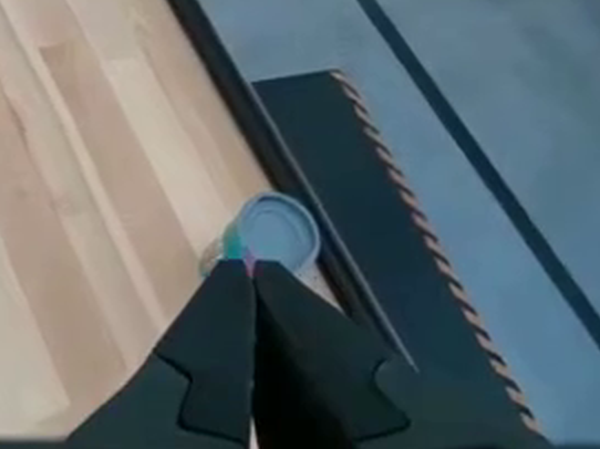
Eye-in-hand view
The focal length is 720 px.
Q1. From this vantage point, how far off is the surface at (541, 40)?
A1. About 2.50 metres.

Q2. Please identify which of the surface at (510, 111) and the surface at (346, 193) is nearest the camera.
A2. The surface at (346, 193).

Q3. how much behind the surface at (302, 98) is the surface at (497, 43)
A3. About 0.51 metres.

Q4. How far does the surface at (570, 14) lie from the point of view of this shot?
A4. About 2.66 metres.

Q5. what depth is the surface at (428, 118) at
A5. About 2.10 metres.

